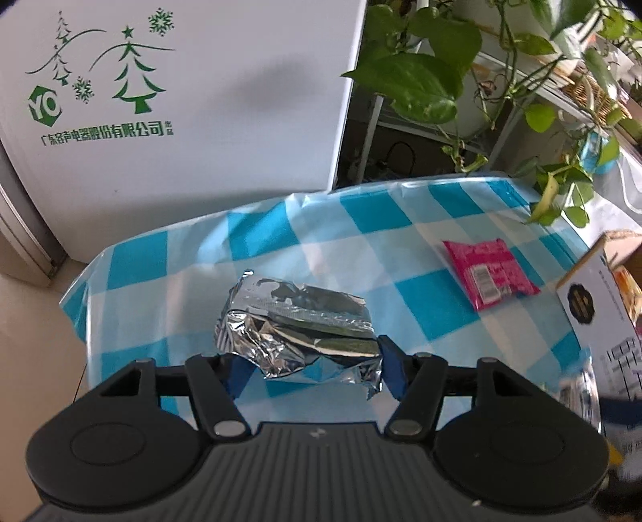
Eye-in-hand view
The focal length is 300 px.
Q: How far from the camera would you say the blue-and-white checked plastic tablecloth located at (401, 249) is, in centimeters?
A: around 24.9 centimeters
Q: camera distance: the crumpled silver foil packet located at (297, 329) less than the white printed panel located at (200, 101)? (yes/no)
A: yes
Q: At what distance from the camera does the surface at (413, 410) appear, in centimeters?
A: around 6.7 centimeters
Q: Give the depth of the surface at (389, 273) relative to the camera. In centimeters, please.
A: around 23.1 centimeters
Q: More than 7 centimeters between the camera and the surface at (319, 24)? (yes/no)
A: yes
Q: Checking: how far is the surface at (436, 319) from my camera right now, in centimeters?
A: around 20.7 centimeters
